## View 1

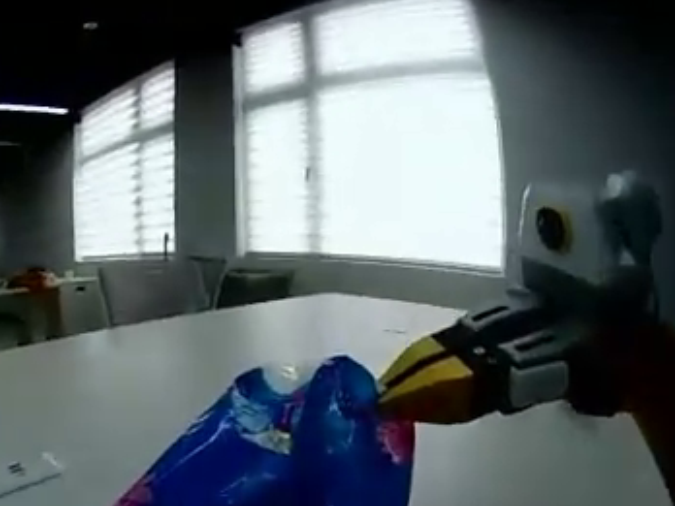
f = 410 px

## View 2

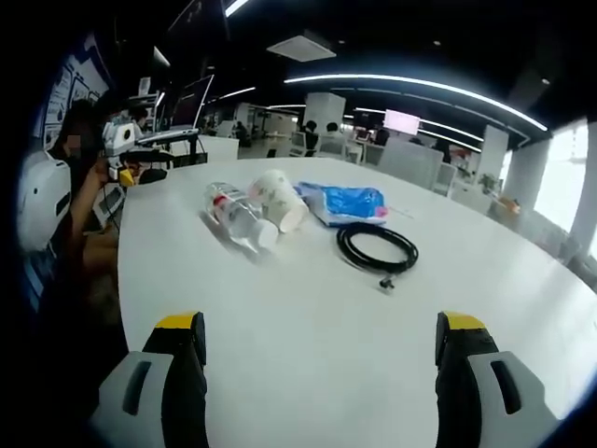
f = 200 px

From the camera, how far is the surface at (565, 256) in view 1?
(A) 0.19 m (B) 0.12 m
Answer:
(A) 0.19 m
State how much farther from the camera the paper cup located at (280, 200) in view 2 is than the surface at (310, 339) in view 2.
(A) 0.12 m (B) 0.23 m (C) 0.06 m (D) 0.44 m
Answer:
(A) 0.12 m
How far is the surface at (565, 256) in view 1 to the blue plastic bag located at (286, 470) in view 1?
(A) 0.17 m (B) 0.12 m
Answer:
(A) 0.17 m
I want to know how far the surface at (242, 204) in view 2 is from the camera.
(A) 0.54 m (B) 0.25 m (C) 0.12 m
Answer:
(B) 0.25 m
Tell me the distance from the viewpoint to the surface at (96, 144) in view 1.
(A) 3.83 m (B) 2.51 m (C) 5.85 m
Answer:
(A) 3.83 m
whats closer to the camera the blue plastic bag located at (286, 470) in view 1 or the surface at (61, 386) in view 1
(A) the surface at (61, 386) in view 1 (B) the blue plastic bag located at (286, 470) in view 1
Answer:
(B) the blue plastic bag located at (286, 470) in view 1
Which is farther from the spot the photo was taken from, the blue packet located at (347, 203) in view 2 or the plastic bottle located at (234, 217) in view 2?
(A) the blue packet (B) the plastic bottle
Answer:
(A) the blue packet
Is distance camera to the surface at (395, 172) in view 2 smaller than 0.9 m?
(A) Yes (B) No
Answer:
(B) No
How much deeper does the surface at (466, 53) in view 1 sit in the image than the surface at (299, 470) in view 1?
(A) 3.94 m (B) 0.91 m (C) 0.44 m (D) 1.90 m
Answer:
(D) 1.90 m
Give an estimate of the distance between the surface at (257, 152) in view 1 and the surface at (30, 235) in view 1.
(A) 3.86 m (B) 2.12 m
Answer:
(A) 3.86 m
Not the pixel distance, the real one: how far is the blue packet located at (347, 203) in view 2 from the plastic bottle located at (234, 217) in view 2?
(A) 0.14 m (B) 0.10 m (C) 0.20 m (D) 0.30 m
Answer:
(C) 0.20 m
